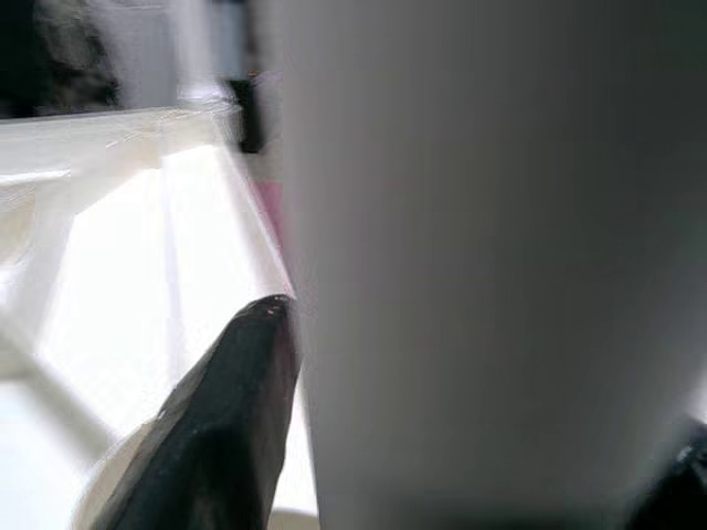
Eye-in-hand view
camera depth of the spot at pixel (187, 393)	65 mm
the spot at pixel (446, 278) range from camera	53 mm
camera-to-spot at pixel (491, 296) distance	53 mm
